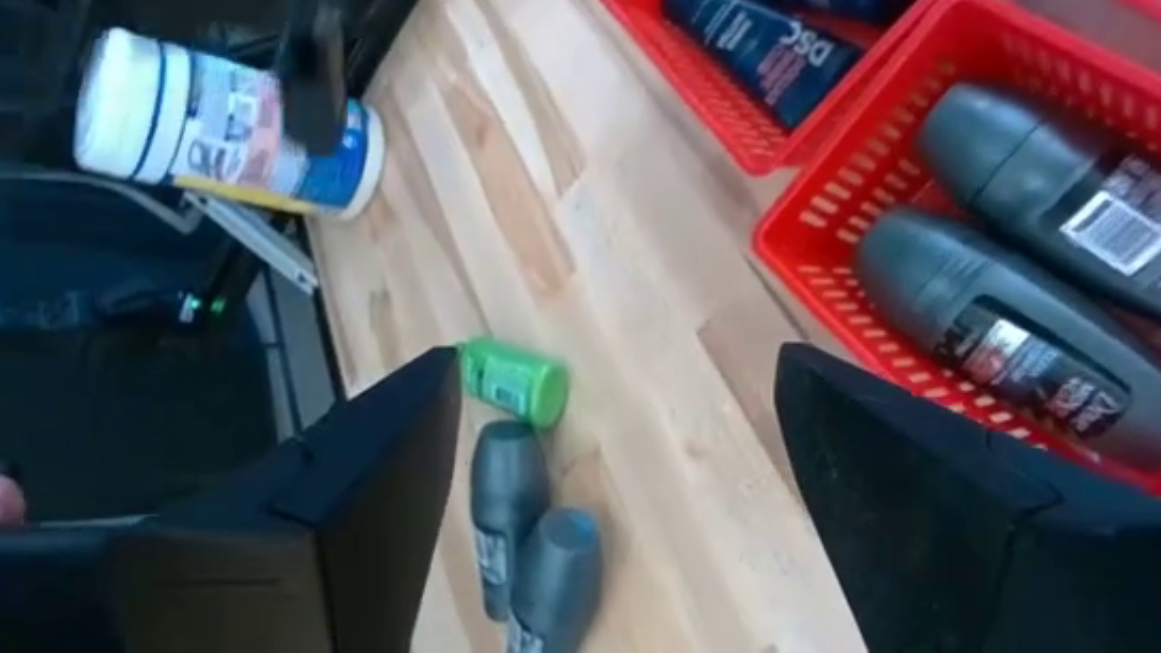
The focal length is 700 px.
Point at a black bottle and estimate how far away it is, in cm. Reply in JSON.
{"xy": [1078, 201], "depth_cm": 20.6}
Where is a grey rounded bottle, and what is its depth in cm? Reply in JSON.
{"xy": [980, 308], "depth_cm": 21.8}
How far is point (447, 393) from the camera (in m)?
0.094
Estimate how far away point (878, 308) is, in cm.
25.0
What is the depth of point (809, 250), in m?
0.274
